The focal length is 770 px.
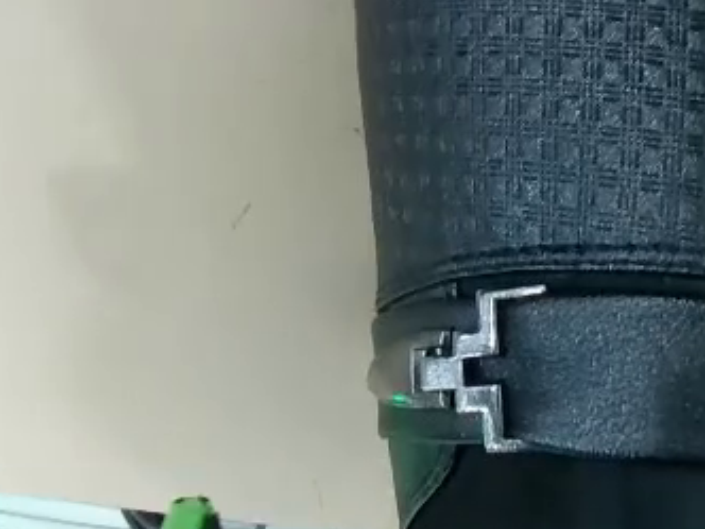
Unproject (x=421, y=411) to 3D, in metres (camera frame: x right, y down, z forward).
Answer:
(0.010, 0.022, 0.115)

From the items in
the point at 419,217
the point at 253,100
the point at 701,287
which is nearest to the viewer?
the point at 701,287

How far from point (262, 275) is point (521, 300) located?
0.103 meters

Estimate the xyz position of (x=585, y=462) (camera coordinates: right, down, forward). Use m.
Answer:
(0.031, 0.026, 0.098)

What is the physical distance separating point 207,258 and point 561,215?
4.41 inches

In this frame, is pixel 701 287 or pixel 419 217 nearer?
pixel 701 287

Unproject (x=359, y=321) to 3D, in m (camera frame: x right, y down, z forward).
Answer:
(0.002, 0.015, 0.201)

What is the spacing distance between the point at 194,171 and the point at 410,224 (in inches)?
3.00

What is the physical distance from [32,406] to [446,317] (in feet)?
0.567

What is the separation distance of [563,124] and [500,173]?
11 millimetres

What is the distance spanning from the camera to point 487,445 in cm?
10.5

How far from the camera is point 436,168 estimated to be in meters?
0.113

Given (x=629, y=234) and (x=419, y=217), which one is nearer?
(x=629, y=234)

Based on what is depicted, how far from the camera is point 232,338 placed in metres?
0.209

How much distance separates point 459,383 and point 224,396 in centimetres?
12.8

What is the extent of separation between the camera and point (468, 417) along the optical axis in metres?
0.107

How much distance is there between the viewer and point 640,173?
97 mm

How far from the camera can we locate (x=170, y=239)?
0.622 ft

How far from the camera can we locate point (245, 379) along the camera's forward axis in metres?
0.217

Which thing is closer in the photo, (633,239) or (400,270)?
(633,239)

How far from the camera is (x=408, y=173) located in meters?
0.119

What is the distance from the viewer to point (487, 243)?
10.7 cm

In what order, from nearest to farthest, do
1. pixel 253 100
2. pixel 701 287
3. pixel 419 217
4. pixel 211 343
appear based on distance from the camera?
pixel 701 287, pixel 419 217, pixel 253 100, pixel 211 343
